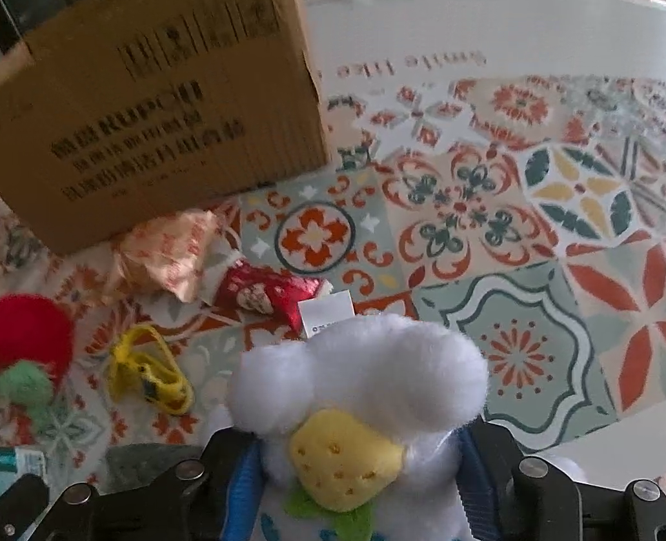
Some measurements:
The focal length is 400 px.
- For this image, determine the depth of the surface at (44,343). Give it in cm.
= 19.6
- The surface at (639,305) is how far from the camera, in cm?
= 18.4
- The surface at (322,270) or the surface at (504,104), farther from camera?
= surface at (504,104)
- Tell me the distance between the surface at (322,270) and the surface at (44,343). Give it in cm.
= 18.2
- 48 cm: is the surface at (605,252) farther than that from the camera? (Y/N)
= N.
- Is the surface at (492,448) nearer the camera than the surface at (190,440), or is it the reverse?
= surface at (492,448)
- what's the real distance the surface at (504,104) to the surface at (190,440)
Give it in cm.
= 32.9
